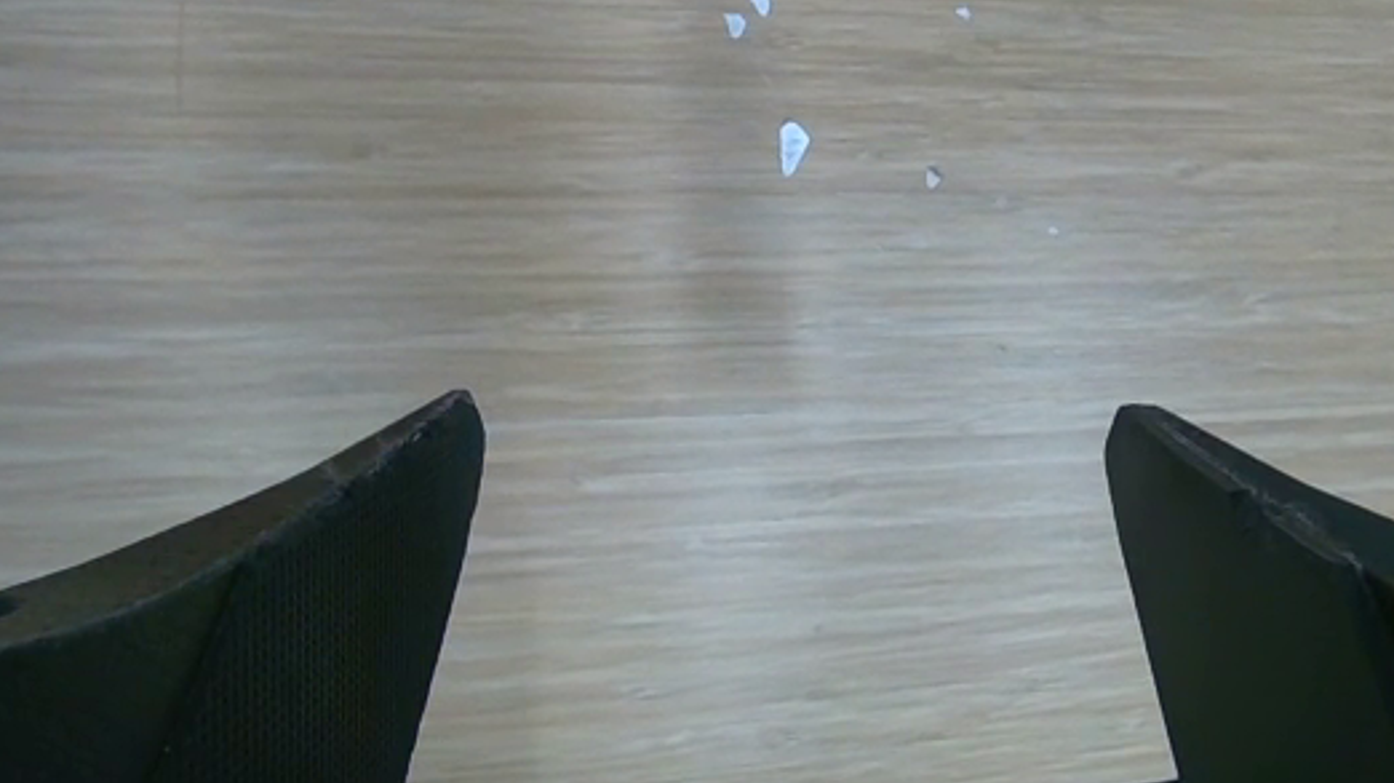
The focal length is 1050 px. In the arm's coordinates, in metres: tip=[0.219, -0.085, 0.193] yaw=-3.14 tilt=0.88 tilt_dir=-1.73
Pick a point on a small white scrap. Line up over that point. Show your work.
Small white scrap: at (791, 137)
Where the gripper would land: (696, 345)
Offset right in the picture: about 0.030 m
Offset up in the picture: about 0.065 m
Picture right, in the arm's axes = (cos(yaw), sin(yaw)) = (cos(-3.14), sin(-3.14)) = (-1.000, -0.002)
Picture up, in the arm's axes = (-sin(yaw), cos(yaw)) = (0.002, -1.000)
Move = offset right * picture right + offset up * picture up = 0.030 * (-1.000, -0.002) + 0.065 * (0.002, -1.000) = (-0.030, -0.065) m
Goal = tip + move = (0.219, -0.085) + (-0.030, -0.065) = (0.189, -0.150) m
Length of the move = sqrt((-0.030)^2 + (-0.065)^2) = 0.072 m
Lined up to begin with (within 0.02 m)? 0.072 >= 0.02, so no
